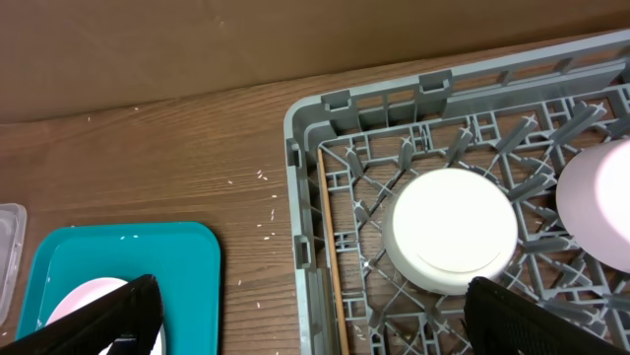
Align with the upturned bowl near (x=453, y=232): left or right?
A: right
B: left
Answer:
A
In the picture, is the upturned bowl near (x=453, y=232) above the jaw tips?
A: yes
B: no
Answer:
A
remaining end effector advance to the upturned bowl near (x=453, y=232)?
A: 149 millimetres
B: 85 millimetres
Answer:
A
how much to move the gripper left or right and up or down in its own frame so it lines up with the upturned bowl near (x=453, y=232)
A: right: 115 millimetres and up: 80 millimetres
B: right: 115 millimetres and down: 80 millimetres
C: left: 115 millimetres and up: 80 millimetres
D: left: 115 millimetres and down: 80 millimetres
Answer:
B
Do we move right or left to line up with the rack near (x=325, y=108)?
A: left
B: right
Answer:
B
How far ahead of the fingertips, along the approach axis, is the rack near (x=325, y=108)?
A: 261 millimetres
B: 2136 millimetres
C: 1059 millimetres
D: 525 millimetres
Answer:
A
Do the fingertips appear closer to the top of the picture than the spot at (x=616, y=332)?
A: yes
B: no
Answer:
A
